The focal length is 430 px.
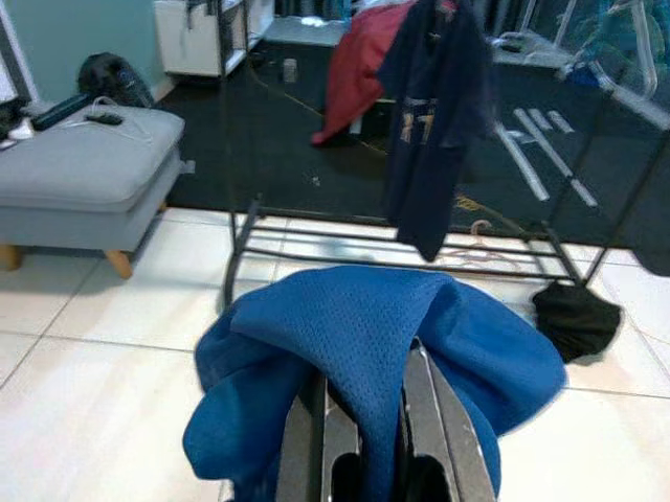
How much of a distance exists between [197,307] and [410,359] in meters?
1.143

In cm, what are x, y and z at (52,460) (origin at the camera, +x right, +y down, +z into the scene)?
(-55.9, 41.6, 83.2)

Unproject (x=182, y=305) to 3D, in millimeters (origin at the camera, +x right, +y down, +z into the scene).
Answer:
(-420, 153, 1153)

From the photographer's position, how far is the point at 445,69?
809 mm

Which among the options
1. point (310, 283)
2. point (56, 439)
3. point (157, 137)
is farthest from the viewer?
point (157, 137)

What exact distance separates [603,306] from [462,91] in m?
0.676

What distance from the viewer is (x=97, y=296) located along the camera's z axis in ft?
3.803

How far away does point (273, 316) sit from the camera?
0.095m

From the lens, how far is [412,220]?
1017 millimetres

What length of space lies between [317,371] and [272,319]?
1.8cm

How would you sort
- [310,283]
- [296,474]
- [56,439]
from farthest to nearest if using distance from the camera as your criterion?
1. [56,439]
2. [310,283]
3. [296,474]

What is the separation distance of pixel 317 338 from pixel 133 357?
1.082 m

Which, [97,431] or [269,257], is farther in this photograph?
[269,257]

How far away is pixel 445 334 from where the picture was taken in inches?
4.26

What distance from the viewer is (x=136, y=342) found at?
1.050m

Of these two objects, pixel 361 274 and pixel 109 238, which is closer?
pixel 361 274

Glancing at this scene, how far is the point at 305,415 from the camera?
0.075 m

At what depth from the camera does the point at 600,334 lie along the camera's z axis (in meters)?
1.043

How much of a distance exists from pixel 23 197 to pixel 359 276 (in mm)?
1141

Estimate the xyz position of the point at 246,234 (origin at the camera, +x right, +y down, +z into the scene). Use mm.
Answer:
(-264, -44, 1238)

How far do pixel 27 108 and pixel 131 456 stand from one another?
3.369 feet

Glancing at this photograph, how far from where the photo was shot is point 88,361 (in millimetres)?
1004

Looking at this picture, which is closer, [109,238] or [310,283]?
[310,283]
